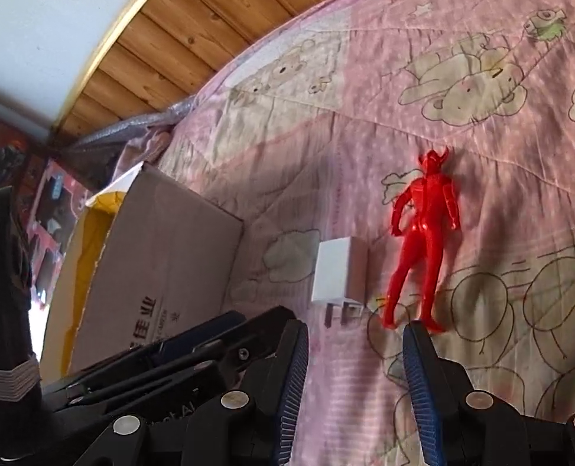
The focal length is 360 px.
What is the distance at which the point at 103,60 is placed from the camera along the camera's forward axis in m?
0.592

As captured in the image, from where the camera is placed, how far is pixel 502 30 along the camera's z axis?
9.14 inches

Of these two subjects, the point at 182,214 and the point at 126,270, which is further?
the point at 182,214

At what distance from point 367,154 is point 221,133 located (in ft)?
0.937

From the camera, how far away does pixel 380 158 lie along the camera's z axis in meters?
0.267

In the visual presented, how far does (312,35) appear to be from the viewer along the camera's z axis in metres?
0.454

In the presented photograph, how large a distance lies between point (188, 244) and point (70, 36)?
0.570 m

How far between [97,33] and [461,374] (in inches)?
29.04

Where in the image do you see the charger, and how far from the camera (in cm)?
(336,280), 22.5 cm

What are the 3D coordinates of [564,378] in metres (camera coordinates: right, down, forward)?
(0.124, 0.069, 0.122)

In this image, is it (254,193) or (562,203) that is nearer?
(562,203)

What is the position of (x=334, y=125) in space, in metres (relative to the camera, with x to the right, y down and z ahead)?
(0.042, -0.101, 0.329)

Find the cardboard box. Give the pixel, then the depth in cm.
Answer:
(166,272), 29.4 cm

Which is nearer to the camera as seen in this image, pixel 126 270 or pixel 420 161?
pixel 420 161

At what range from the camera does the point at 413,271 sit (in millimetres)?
207

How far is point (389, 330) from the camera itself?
202 millimetres

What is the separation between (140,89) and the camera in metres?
0.658

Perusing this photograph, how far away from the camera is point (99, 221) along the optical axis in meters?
0.452

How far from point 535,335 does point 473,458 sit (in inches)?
4.62
